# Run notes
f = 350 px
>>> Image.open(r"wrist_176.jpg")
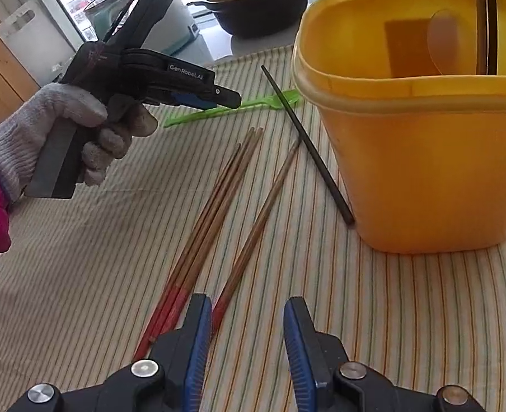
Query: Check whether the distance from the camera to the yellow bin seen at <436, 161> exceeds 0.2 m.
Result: nope
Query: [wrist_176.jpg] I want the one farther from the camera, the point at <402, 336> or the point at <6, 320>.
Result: the point at <6, 320>
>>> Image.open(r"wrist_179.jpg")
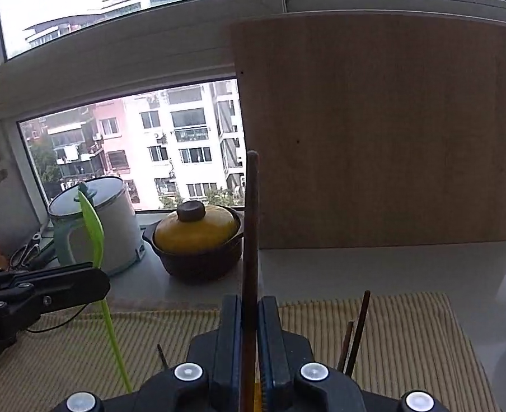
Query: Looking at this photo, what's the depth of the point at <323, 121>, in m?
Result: 0.539 m
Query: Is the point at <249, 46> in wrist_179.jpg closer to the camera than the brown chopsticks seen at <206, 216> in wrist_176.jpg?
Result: nope
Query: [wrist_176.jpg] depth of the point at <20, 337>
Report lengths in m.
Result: 0.279 m
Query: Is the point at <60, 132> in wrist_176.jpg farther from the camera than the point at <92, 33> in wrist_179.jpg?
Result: nope
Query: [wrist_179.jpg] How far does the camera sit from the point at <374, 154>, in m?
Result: 0.545 m
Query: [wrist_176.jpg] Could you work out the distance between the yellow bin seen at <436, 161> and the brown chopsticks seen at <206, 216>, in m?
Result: 0.197 m
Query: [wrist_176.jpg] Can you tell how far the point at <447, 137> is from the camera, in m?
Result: 0.119 m
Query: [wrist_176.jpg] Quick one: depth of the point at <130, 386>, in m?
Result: 0.068 m
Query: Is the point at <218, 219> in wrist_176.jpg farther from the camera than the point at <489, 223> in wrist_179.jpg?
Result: nope
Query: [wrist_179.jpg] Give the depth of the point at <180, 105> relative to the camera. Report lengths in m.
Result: 0.664 m
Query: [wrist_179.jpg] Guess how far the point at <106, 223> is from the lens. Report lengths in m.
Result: 0.588 m
